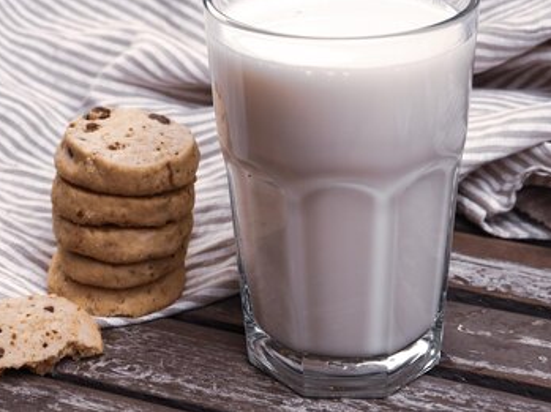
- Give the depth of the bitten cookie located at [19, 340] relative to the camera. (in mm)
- It's roughly 638 mm from the lens.
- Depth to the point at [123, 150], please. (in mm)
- 657 mm or so.
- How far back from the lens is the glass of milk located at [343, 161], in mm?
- Approximately 616 mm.
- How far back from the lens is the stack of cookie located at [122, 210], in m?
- Somewhere near 0.652 m.
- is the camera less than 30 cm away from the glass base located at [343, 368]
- No
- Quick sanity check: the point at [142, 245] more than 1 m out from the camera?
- No
